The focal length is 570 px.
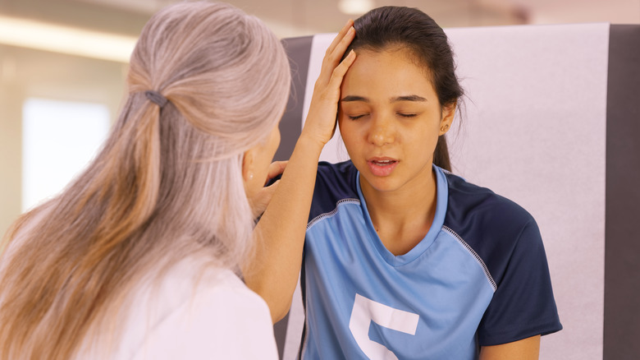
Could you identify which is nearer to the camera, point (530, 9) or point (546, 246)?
point (546, 246)

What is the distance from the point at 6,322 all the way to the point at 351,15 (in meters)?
2.43

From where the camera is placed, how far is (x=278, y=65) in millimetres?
685

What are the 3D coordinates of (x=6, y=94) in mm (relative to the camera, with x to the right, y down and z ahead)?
(-1374, -373, 2480)

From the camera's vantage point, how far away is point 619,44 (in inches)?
49.3

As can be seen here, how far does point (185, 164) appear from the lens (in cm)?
61

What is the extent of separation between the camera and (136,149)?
23.5 inches

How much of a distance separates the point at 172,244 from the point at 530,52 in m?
1.02

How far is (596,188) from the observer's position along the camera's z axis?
1231 mm

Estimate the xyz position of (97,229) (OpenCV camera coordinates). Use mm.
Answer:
(-232, 52, 588)

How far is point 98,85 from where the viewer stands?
2723mm

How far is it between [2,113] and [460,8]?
2.17 metres

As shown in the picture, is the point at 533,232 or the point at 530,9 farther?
the point at 530,9

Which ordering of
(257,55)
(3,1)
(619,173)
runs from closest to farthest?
(257,55)
(619,173)
(3,1)

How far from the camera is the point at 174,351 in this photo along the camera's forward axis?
541 mm

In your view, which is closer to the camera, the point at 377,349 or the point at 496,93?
the point at 377,349

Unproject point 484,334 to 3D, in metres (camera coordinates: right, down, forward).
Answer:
(0.25, 0.24, 0.87)

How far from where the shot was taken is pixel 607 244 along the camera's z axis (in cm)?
122

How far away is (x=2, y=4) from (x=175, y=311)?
8.08ft

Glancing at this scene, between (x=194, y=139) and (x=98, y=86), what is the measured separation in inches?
92.2

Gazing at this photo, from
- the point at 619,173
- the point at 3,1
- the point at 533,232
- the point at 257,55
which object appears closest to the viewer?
the point at 257,55

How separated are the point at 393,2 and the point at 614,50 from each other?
1.58 metres

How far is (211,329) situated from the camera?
1.79ft
